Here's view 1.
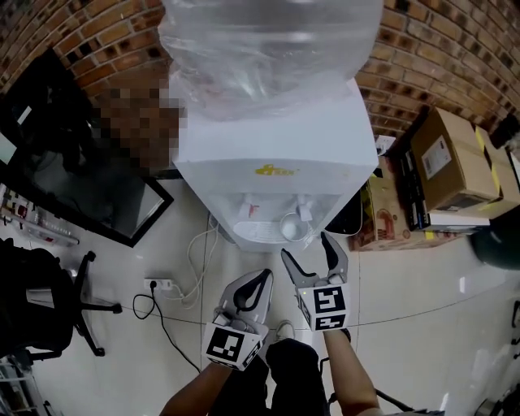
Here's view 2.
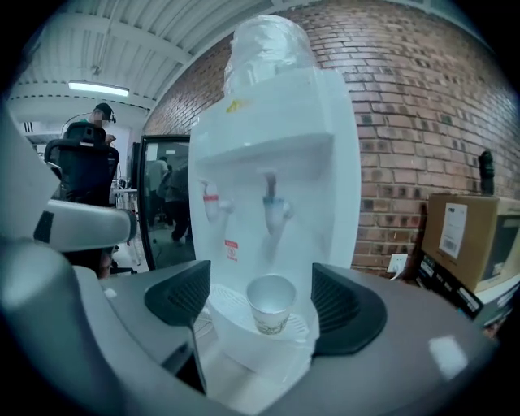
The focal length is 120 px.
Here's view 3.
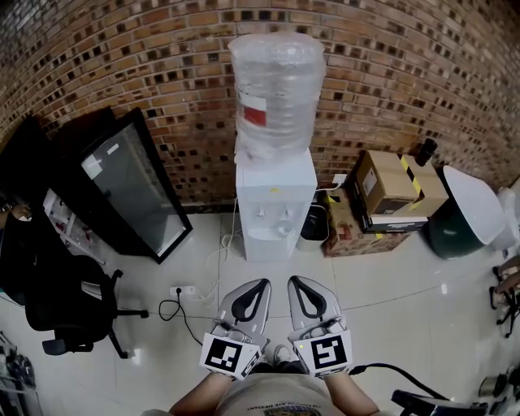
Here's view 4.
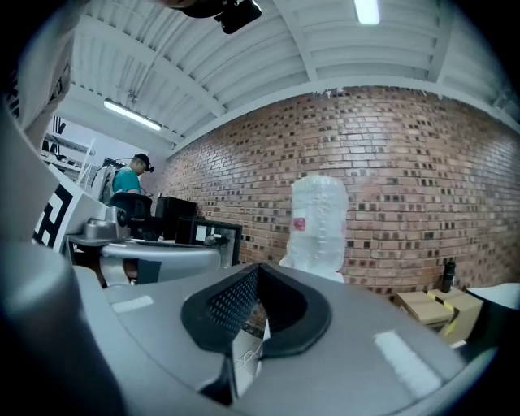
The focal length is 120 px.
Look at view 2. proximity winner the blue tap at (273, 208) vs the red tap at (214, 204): blue tap
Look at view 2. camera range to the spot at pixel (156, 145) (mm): 558
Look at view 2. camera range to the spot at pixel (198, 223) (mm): 244
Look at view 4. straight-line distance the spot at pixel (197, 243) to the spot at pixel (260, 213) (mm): 535
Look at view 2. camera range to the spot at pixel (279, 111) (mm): 128
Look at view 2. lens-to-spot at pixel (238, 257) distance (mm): 226
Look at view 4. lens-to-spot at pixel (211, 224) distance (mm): 840
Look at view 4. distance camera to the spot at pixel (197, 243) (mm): 796
